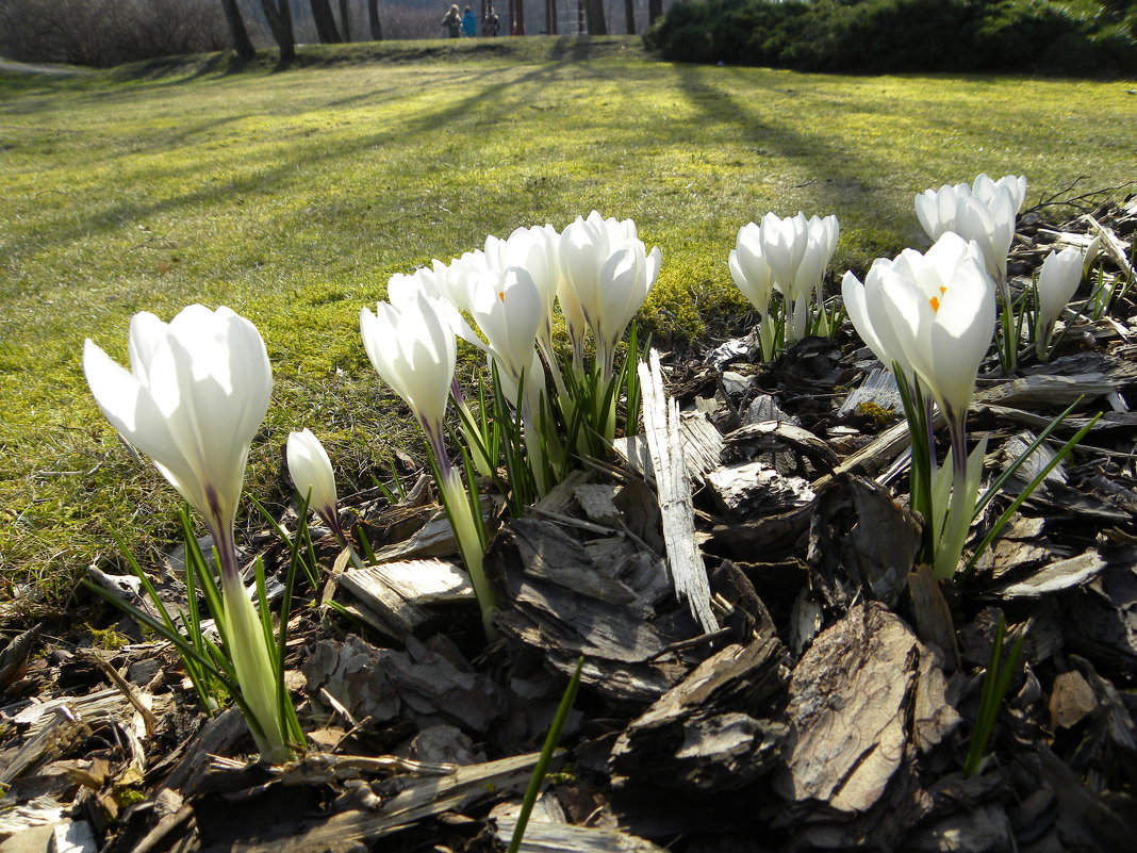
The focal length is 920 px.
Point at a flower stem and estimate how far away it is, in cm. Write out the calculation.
Position in the image: (250, 654)
Edges: (218, 524), (278, 764)
Size in the image = √((278 - 218)² + (764 - 524)²) = 247 px
Real size ≈ 5.9 cm
Distance from the camera = focal length × real size / size in the image = 920 × 5.9 / 247 = 22.0 cm
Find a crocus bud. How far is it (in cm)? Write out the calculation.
Position in the image: (1055, 293)
Edges: (1038, 356), (1070, 248)
Size in the image = √((1070 - 1038)² + (356 - 248)²) = 113 px
Real size ≈ 4.6 cm
Distance from the camera = focal length × real size / size in the image = 920 × 4.6 / 113 = 37.5 cm
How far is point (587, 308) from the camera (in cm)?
31.3
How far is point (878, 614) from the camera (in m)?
0.245
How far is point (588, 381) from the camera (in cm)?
32.2
